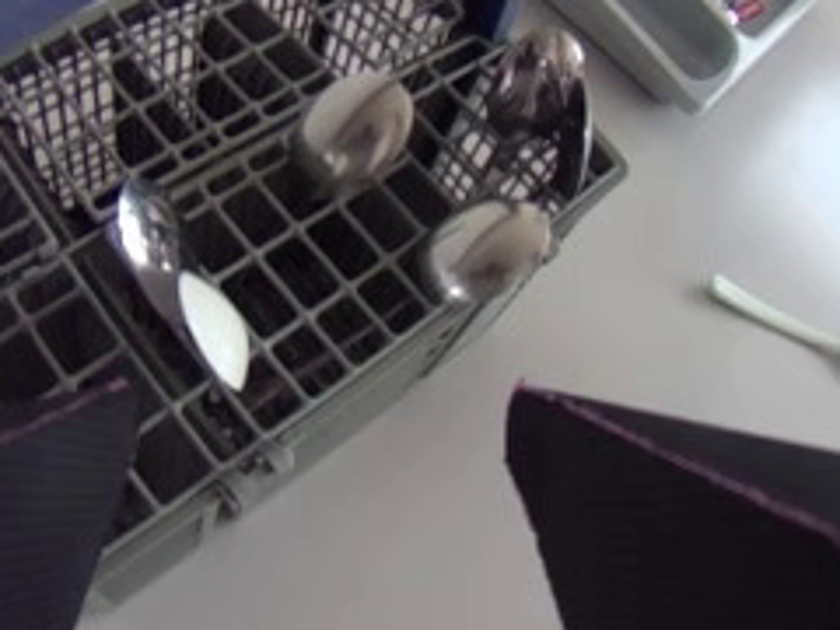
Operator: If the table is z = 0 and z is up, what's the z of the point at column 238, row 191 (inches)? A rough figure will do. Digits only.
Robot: 5
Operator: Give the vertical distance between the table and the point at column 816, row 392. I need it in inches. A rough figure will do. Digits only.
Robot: 0
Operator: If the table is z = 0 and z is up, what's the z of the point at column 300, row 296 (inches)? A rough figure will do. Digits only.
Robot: 5
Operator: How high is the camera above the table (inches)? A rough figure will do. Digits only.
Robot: 12
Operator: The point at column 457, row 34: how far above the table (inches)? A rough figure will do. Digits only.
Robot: 5
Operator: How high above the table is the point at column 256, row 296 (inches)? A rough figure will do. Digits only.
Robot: 5
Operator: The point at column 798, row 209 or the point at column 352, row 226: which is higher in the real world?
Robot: point at column 352, row 226
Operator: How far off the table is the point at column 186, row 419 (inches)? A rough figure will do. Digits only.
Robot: 5
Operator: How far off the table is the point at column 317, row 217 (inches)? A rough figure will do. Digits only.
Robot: 5
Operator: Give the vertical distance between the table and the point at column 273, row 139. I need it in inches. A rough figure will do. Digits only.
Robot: 5
